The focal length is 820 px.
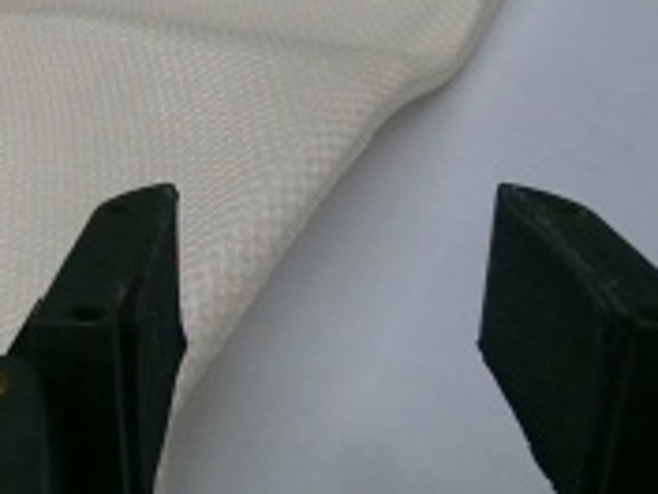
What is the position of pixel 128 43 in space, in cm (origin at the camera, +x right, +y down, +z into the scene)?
(-7.1, -7.2, 28.0)

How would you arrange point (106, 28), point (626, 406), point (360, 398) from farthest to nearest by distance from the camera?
point (106, 28) → point (360, 398) → point (626, 406)

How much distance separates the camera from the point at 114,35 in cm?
28.3

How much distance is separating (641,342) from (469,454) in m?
0.136

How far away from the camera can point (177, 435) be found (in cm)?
20.6

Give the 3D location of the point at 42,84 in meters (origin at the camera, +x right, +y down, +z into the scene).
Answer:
(-0.103, -0.058, 0.282)

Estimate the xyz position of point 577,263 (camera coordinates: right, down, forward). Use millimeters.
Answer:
(25, 2, 86)

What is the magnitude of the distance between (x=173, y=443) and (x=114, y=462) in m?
0.134

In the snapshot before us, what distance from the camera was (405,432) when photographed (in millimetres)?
208

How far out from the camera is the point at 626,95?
299 mm

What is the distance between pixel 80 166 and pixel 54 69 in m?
0.049

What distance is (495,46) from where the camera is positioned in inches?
12.56

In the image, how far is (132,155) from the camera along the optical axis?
0.256 metres

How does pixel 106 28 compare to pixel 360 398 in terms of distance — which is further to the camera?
pixel 106 28

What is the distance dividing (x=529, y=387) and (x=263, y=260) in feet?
0.402

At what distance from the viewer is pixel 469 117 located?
29.0 cm

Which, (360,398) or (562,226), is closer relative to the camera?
(562,226)

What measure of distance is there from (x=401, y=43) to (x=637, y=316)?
9.68 inches

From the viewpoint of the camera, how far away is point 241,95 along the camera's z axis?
0.256m

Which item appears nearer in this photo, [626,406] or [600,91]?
[626,406]

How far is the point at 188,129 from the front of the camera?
0.833 ft

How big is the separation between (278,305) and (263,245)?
0.028 meters

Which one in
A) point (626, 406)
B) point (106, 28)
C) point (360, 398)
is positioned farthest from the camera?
point (106, 28)
